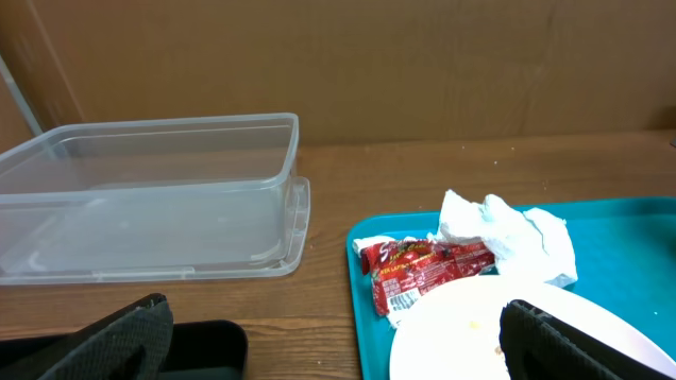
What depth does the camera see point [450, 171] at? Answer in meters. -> approximately 0.515m
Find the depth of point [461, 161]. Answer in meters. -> approximately 0.541m
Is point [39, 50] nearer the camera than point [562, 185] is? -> nope
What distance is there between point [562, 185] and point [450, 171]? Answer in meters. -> approximately 0.149m
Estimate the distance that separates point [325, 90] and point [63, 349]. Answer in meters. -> approximately 0.552m
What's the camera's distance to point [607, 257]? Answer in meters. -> approximately 0.336m
